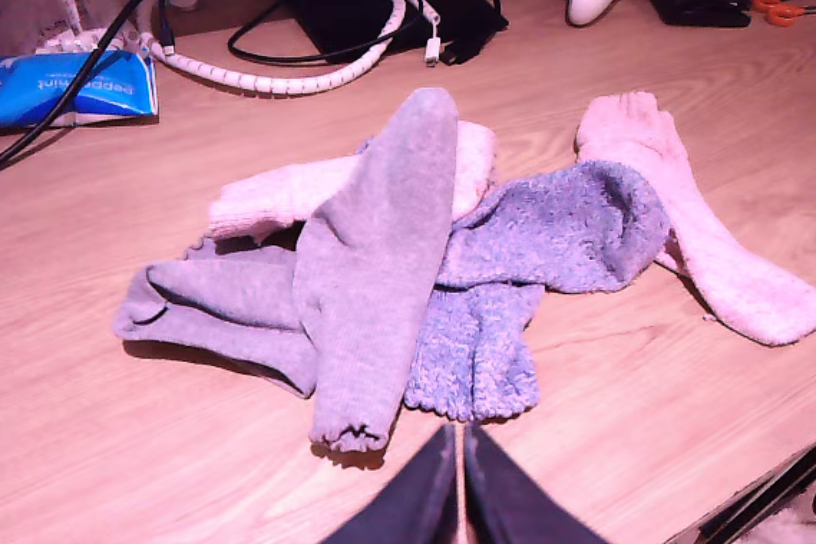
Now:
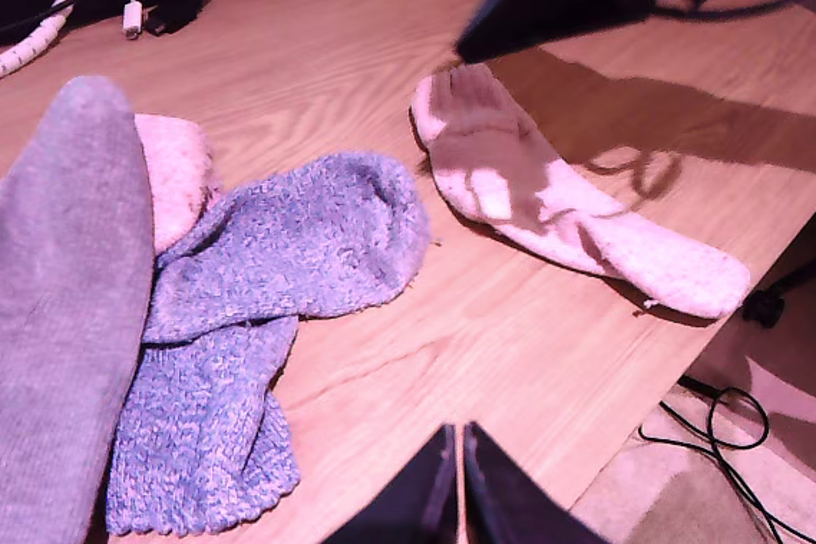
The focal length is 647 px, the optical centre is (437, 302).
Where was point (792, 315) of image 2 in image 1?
out of view
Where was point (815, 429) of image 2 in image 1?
out of view
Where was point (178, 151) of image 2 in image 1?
[476, 149]
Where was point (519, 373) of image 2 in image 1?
[725, 364]
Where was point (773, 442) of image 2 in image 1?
out of view
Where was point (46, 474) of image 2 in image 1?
[381, 349]
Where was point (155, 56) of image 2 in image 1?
[446, 81]
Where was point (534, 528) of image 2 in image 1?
on the gripper
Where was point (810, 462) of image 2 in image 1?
out of view
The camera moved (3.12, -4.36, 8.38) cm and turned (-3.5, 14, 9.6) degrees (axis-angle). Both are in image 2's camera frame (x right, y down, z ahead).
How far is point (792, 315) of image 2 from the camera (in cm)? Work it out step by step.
In image 1: out of view, so can't triangulate
Depth by eye ≈ 146.2 cm
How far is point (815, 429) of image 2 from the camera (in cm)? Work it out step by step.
In image 1: out of view, so can't triangulate
Depth by eye ≈ 127.8 cm
